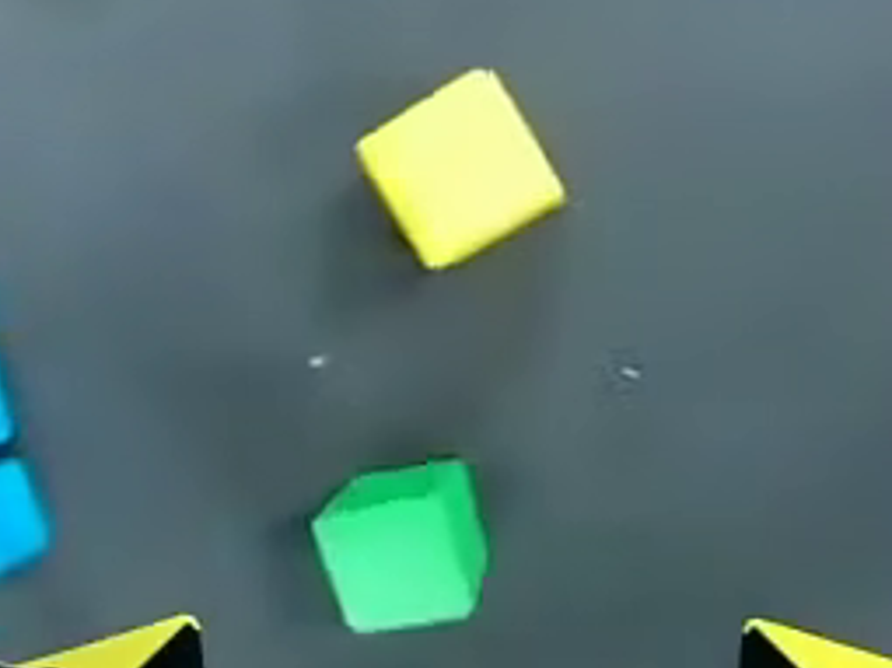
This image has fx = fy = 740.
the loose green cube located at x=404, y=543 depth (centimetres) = 15.4
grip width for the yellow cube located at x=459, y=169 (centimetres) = 3.2
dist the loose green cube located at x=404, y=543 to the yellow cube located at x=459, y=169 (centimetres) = 7.9
